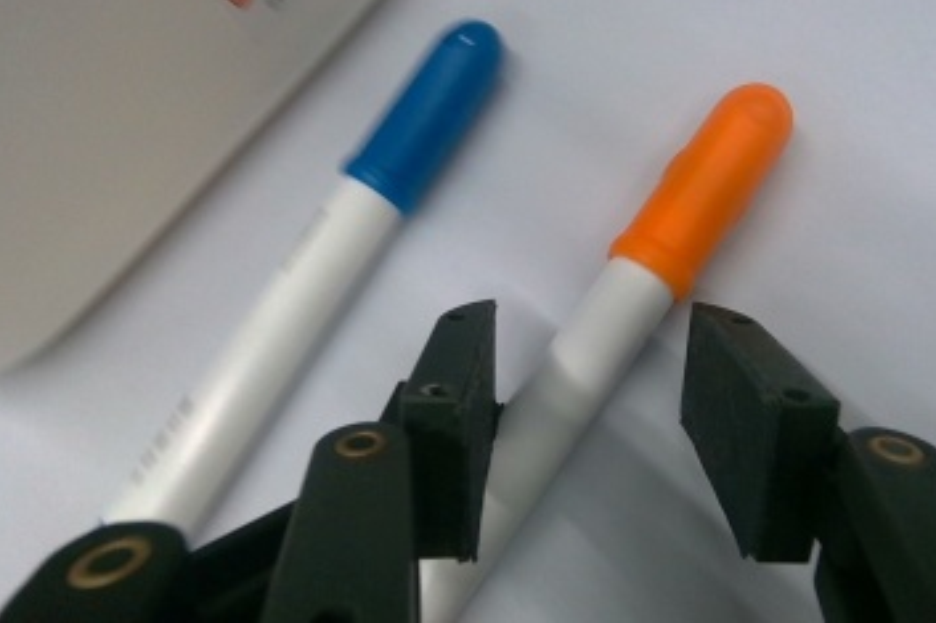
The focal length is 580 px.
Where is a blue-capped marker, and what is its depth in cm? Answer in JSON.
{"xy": [425, 112], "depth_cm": 12.3}
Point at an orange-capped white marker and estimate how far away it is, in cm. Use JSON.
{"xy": [701, 186], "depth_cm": 11.0}
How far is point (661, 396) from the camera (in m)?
0.115
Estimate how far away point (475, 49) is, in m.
0.126
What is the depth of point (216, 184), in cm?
14.2
